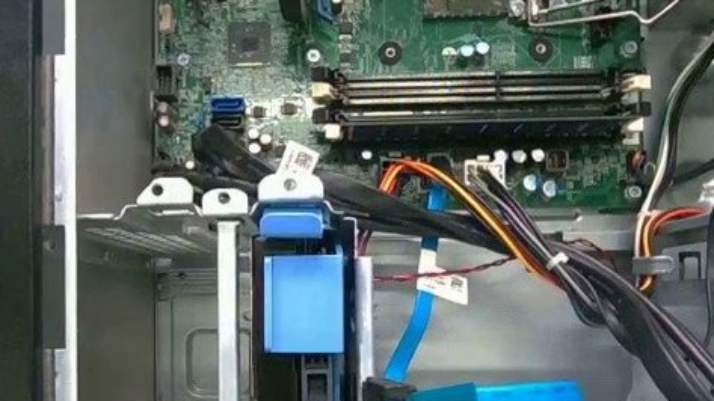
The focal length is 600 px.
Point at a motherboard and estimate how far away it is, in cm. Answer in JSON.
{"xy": [372, 41], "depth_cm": 30.1}
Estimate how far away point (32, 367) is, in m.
0.15
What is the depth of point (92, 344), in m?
0.22
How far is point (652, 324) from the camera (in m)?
0.21
